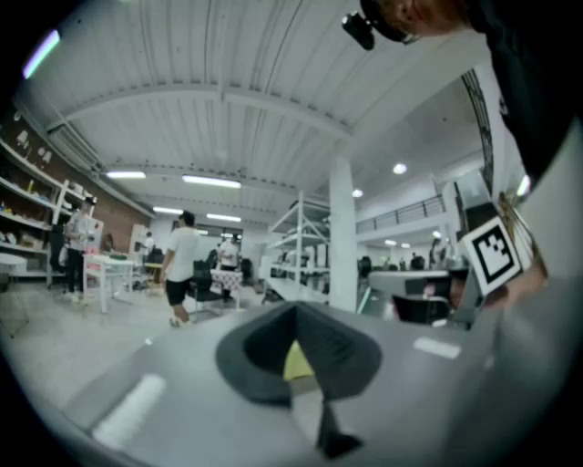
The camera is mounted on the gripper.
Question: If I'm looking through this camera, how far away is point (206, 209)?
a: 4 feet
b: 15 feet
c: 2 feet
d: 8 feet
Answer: b

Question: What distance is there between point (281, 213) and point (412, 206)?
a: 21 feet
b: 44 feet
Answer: a

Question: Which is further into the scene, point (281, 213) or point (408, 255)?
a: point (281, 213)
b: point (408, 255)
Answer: b

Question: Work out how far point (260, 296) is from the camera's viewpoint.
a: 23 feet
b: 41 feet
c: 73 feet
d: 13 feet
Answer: d

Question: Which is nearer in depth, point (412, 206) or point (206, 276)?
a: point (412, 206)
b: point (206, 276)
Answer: b

